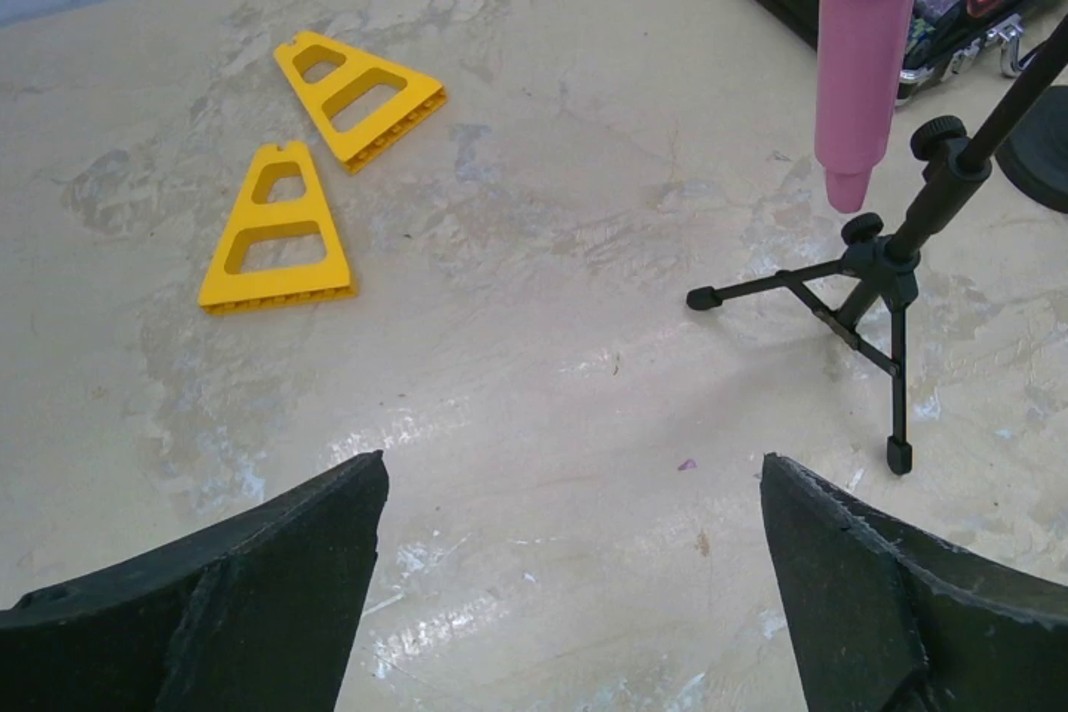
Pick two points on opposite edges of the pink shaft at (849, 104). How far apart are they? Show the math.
Real span: about 3.0 cm
Opposite edges: (817, 103), (893, 107)
Span in the image = sqrt((893 - 817)^2 + (107 - 103)^2) = 76 px
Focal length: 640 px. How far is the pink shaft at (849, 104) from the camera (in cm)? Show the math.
Depth = focal length * real span / span in the image = 640 * 3.0 / 76 = 25.3 cm
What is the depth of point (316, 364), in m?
0.40
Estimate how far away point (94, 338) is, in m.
0.40
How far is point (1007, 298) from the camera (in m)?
0.42
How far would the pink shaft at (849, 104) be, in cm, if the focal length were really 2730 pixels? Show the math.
Depth = focal length * real span / span in the image = 2730 * 3.0 / 76 = 107.8 cm
